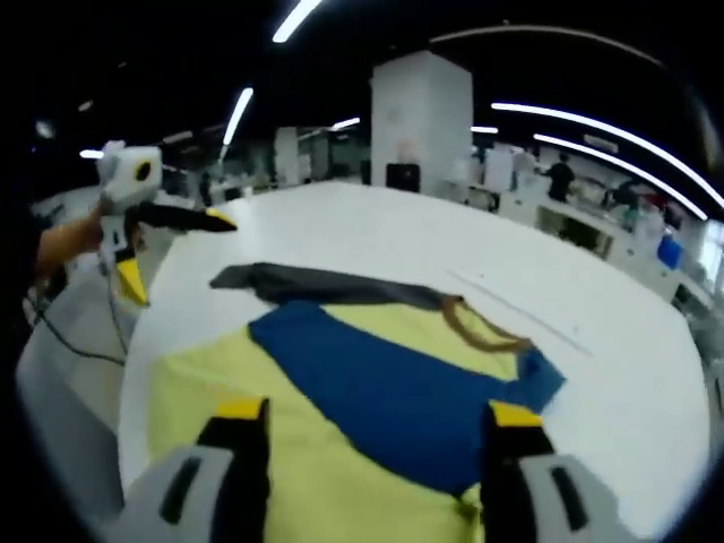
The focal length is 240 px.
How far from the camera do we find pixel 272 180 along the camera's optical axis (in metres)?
4.788

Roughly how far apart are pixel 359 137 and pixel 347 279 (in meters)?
5.390

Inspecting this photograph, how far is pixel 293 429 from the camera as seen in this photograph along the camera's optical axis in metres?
0.173

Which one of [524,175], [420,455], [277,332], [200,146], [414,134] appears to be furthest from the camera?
[200,146]

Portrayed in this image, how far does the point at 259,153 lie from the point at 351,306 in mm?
5763

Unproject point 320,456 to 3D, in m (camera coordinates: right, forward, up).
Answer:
(-0.041, 0.154, -0.130)

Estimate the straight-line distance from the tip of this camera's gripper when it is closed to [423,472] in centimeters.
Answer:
8.5

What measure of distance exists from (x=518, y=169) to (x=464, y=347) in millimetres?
2502

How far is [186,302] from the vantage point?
33.7 cm

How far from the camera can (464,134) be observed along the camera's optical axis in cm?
254.4

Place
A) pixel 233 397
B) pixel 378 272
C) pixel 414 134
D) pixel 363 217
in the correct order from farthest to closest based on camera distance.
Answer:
pixel 414 134, pixel 363 217, pixel 378 272, pixel 233 397

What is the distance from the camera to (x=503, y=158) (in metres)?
1.766

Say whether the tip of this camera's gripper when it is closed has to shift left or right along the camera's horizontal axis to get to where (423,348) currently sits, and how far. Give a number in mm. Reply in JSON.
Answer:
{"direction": "right", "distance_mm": 46}

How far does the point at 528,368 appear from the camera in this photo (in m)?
0.217

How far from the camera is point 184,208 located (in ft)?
0.673

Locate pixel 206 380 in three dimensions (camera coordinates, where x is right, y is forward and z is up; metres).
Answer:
(-0.186, 0.206, -0.098)

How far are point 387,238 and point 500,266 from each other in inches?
10.90

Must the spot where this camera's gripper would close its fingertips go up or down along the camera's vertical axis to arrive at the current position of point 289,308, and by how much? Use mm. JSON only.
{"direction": "up", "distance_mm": 35}

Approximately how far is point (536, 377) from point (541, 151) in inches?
252.07

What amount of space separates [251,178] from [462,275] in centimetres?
567.0

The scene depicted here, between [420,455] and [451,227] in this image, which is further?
[451,227]

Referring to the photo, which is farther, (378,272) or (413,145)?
(413,145)

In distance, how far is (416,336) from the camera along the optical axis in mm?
274

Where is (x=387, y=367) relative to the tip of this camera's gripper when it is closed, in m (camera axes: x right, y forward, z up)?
(0.004, 0.105, -0.020)

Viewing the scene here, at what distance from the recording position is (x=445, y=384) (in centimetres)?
21.1

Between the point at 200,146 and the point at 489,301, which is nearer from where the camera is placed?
the point at 489,301

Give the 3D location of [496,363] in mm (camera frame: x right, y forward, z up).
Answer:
(138, 230, -78)
